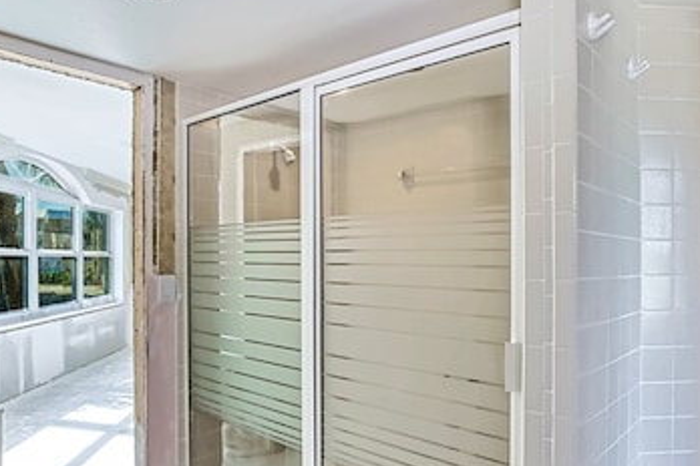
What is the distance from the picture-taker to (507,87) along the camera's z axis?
154 cm

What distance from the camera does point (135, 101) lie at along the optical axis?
2658mm

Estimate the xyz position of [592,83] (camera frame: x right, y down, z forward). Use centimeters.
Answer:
(67, -40, 144)

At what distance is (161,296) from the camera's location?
258cm

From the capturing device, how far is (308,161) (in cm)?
212

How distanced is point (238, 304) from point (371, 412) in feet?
2.87

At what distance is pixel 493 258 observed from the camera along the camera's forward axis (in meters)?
1.58

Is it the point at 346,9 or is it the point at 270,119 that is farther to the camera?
the point at 270,119

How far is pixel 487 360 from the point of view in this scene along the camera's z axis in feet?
5.22

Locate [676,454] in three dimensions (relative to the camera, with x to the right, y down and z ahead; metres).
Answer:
(1.19, 0.81, 1.79)

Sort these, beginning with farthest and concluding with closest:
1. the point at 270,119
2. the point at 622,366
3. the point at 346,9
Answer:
the point at 270,119 → the point at 346,9 → the point at 622,366

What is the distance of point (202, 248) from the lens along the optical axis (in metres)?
2.66

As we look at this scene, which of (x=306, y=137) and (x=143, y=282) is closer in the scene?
(x=306, y=137)

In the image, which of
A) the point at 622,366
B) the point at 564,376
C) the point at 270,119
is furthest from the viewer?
the point at 270,119

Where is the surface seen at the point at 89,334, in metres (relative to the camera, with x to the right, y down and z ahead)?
(-3.49, 1.41, 7.49)

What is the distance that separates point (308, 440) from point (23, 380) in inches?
194

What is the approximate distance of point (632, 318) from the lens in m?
1.73

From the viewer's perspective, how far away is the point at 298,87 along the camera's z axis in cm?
218

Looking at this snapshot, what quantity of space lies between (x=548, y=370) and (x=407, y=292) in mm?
598

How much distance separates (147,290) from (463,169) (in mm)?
1564

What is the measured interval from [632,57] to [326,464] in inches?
73.0

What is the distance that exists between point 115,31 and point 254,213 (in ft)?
2.84
